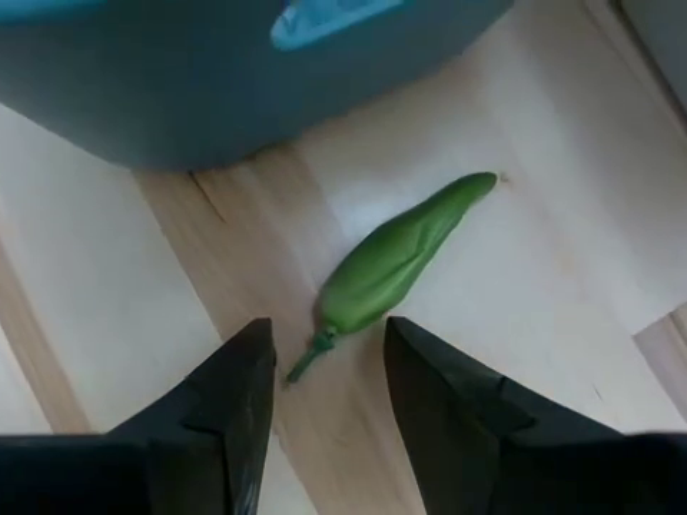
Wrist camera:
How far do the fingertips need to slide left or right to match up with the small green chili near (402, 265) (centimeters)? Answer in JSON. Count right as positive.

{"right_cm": 1.6}

